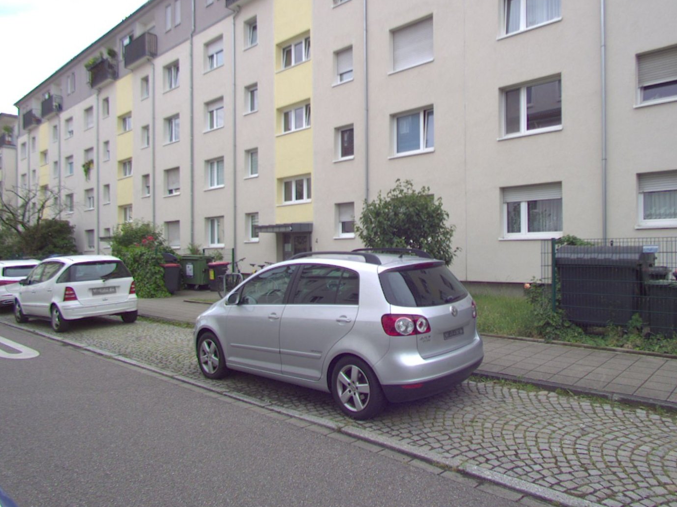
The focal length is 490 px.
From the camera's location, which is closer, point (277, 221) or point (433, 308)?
point (433, 308)

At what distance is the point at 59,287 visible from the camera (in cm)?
1092

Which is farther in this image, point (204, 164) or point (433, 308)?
point (204, 164)

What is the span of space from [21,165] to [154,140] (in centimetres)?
2630

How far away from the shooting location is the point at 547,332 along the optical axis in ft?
24.3

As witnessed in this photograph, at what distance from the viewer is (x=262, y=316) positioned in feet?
18.6

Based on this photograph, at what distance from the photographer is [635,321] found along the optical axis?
6.63m

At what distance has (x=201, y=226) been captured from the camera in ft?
80.6

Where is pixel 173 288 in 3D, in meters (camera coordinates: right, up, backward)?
(-5.66, -1.18, -17.47)

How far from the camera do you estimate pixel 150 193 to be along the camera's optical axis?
28.4 metres

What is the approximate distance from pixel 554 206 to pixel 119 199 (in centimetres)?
2701

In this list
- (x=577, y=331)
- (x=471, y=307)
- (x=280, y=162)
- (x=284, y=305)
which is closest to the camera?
(x=471, y=307)

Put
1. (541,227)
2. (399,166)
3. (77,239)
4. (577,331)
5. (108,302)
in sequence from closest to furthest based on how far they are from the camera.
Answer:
(577,331) → (108,302) → (541,227) → (399,166) → (77,239)

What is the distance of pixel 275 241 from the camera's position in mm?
20401

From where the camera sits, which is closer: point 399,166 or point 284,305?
point 284,305

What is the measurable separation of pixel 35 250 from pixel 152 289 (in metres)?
21.4

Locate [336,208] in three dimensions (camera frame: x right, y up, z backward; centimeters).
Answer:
(-6, 160, -1797)

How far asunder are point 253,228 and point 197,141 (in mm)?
7761

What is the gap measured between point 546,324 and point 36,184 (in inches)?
1845

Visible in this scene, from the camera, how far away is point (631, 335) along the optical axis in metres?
6.63

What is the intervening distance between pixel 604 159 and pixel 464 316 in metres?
8.37

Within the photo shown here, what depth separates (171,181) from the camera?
89.2 ft

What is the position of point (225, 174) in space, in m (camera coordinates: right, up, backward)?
(-5.11, 3.53, -22.96)
